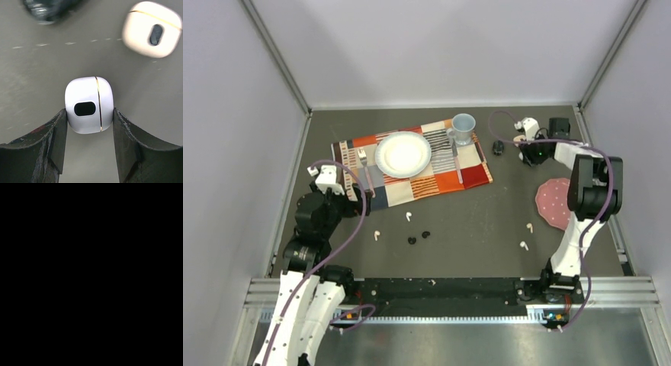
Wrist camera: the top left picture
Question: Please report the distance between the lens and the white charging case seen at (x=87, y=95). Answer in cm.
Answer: That's 13.0 centimetres.

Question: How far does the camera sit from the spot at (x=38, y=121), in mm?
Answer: 157 millimetres.

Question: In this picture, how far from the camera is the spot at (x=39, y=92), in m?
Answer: 0.152 metres.

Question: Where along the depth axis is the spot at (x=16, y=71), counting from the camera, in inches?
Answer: Estimated at 5.8 inches.

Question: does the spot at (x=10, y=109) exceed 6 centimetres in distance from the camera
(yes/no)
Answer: Yes

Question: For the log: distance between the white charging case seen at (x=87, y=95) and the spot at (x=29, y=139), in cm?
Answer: About 6.4 centimetres.

